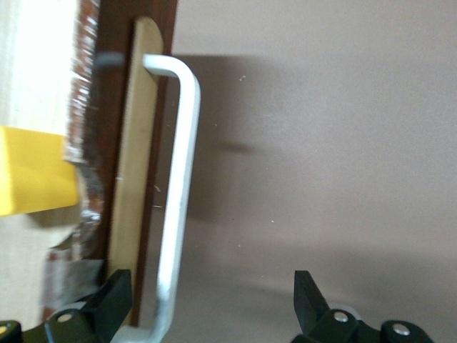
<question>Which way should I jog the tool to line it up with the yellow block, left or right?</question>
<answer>left</answer>
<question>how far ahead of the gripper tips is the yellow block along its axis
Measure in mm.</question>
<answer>6</answer>
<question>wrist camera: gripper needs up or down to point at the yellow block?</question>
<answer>up</answer>
